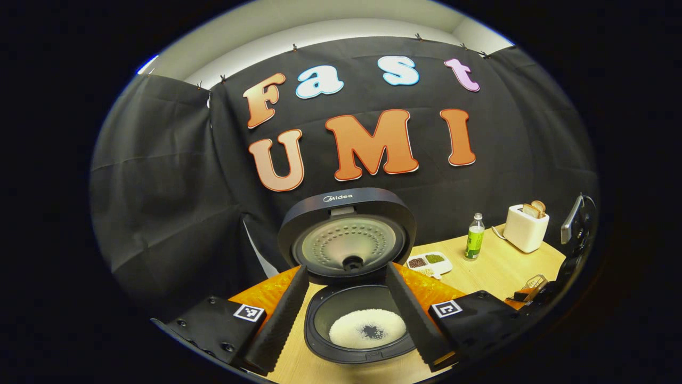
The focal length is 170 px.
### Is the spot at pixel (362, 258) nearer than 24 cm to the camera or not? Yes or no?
No.

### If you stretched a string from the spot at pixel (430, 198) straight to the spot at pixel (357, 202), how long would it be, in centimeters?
59.6 cm.

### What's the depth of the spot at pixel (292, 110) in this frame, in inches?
27.4 in.

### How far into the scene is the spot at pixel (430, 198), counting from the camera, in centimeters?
67.5 cm.

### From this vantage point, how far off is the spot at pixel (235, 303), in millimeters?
63 mm.

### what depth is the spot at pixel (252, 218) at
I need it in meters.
0.912 m.

